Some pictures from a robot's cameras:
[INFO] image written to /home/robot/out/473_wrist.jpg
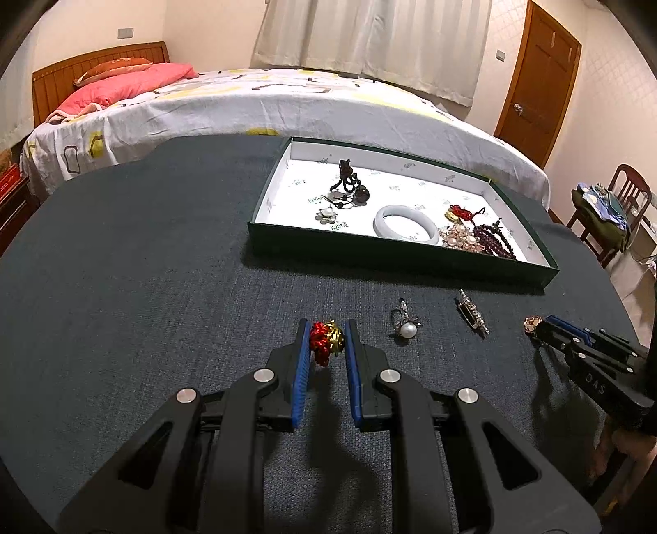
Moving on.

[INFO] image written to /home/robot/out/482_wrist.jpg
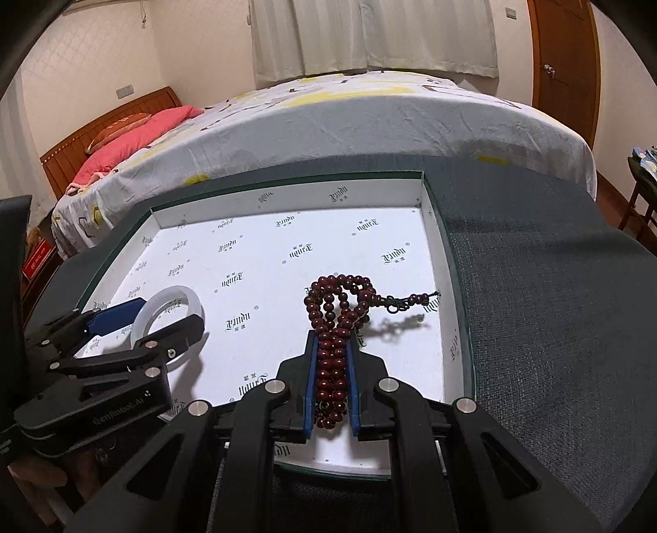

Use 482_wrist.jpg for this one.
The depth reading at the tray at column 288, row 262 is nineteen centimetres.
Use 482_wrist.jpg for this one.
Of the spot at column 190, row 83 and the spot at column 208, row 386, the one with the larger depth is the spot at column 190, row 83.
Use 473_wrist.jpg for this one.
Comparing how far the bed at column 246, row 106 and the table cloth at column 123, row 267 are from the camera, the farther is the bed.
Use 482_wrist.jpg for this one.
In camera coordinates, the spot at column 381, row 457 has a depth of nine centimetres.
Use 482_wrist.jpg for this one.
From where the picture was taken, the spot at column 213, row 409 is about six centimetres away.
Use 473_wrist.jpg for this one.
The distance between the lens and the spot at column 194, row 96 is forty-six centimetres.
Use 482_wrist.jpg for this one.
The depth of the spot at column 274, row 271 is nineteen centimetres.
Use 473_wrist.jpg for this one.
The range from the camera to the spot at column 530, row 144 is one hundred sixty-six centimetres.
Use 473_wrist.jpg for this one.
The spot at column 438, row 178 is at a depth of thirty-five centimetres.
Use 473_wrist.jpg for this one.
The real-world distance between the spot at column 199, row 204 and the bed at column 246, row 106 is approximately thirty-seven centimetres.
